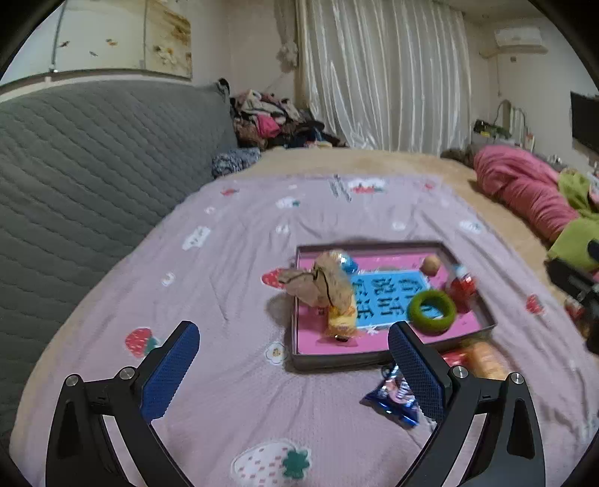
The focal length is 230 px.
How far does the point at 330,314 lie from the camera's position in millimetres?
301

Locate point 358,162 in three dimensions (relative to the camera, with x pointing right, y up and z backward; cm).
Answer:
(32.4, 48.5, -109.9)

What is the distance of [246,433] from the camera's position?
18.9 centimetres

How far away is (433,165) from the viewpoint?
3.637 ft

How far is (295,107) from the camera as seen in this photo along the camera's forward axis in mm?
2189

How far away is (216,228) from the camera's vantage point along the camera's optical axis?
55.3cm

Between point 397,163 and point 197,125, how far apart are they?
3.563 feet

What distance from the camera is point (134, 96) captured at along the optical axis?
532mm

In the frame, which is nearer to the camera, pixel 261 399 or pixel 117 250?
pixel 261 399

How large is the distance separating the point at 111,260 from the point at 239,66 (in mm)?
2596

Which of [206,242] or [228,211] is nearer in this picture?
[206,242]

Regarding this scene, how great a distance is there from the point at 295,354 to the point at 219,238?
0.35 m

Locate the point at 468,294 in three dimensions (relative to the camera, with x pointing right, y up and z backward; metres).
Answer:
(0.268, -0.058, -0.282)

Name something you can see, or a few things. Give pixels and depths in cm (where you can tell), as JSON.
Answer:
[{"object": "green ring", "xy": [431, 312]}, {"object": "blue snack packet", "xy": [395, 399], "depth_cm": 19.8}, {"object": "yellow packet", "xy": [341, 320], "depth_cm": 28.9}, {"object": "shallow pink tray", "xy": [374, 358], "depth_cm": 25.0}, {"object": "beige scrunchie", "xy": [322, 285], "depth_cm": 28.9}]

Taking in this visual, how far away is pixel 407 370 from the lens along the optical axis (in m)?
0.09

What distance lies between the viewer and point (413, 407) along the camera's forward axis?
0.19 m

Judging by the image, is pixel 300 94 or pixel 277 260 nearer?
pixel 277 260

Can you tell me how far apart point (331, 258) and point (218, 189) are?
61.9 centimetres
